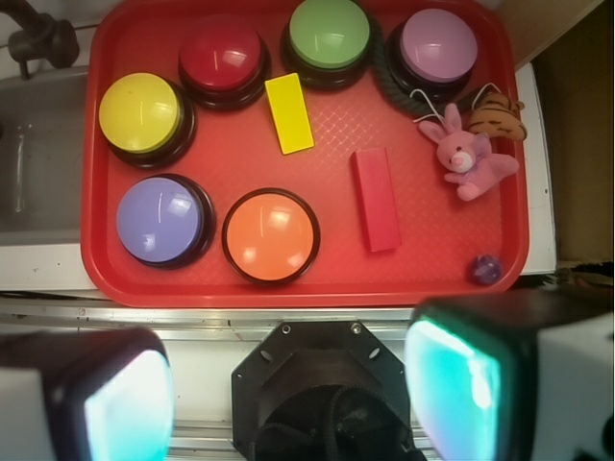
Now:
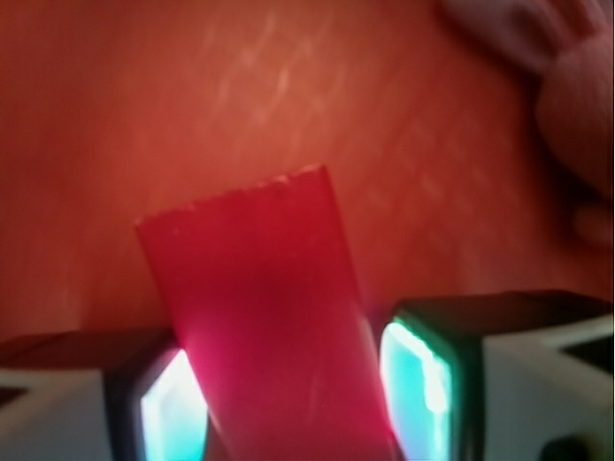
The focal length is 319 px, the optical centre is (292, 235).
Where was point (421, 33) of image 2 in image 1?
[419, 136]
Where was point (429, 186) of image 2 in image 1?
[416, 168]
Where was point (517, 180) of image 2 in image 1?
[438, 171]
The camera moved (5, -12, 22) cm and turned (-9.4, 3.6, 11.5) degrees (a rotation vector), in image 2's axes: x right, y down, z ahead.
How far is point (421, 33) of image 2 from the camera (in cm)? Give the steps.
Same point in image 1: (419, 136)
Lens distortion: too large to triangulate
Estimated depth ≈ 6.2 cm
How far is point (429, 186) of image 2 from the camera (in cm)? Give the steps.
Same point in image 1: (416, 168)
Lens distortion: small
Without the rotation = (416, 168) rotated by (9.4, -3.6, -11.5) degrees = (378, 91)
Shift in y = 91 - 186 = -95 px
Pixels from centre = 91 - 235 = -144 px
Depth = (focal length · move down - pixels from centre · move ahead) / shift = (319 · (-12) - (-144) · 22) / (-95) = (-3828 - (-3168)) / (-95) = -660 / (-95) = 6.9 cm
